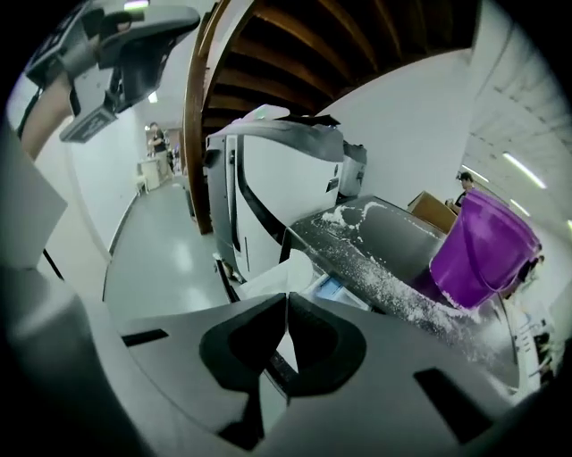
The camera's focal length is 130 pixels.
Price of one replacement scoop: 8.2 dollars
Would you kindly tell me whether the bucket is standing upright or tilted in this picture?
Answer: The bucket appears tilted in this picture.
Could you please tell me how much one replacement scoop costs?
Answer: One replacement scoop costs 8.2 dollars.
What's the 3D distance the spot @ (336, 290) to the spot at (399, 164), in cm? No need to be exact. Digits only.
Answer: 146
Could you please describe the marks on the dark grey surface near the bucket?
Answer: The surface is speckled and smeared with a white, powdery-looking residue.
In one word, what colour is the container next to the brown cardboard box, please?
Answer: Purple
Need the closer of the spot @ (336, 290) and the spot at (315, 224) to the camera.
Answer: spot @ (336, 290)
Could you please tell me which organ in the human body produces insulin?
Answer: The pancreas
